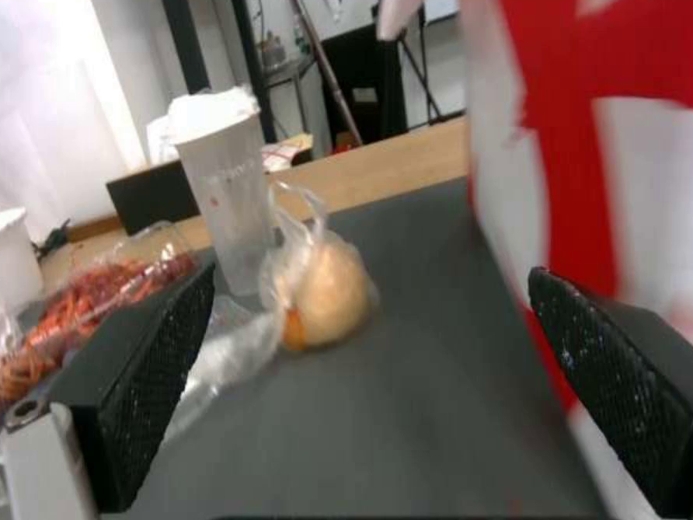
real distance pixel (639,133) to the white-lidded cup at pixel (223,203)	13.0 inches.
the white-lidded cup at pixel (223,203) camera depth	14.6 inches.
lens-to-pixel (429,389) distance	9.8 inches.
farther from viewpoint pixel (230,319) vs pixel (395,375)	Pixel (230,319).
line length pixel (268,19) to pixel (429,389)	102.9 inches.
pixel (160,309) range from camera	3.7 inches.
